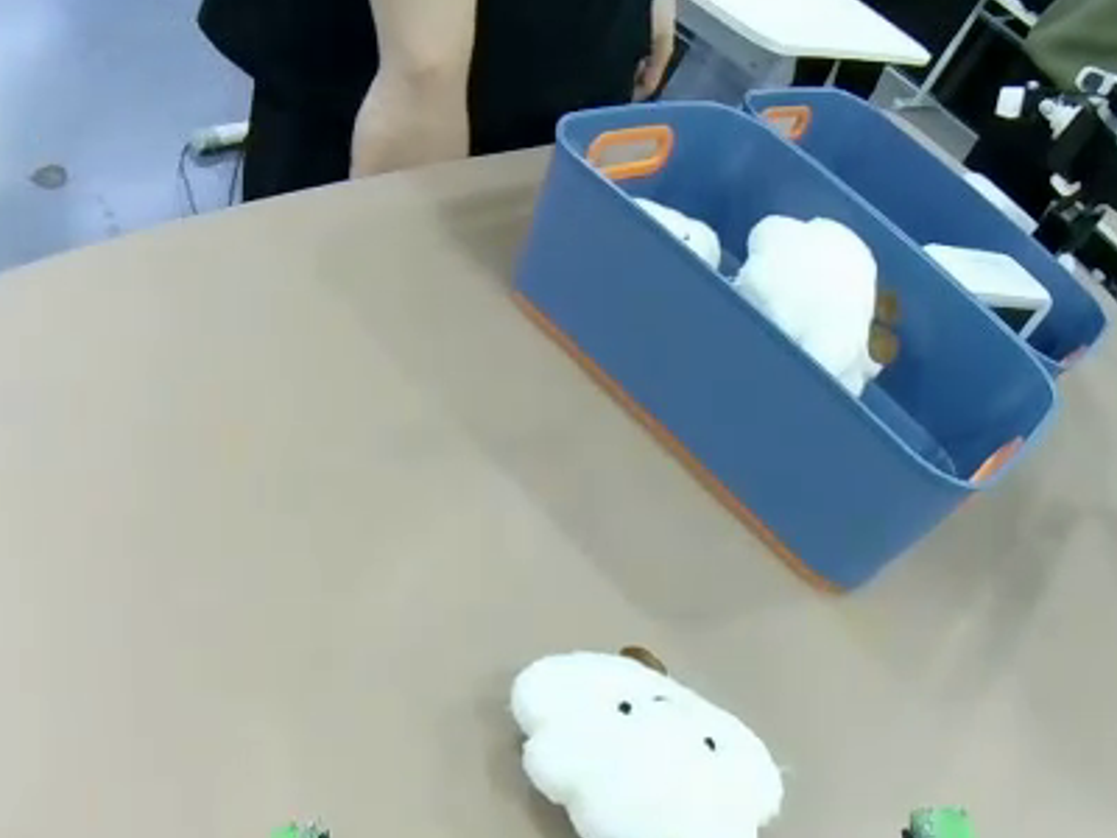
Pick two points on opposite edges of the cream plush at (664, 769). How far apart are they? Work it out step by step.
Physical span ≈ 9.2 cm
Edge pixels: (523, 769), (780, 769)
Apparent span = 780 − 523 = 257 px
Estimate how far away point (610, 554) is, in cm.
44.5
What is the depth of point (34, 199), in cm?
151.7
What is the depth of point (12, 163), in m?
1.54
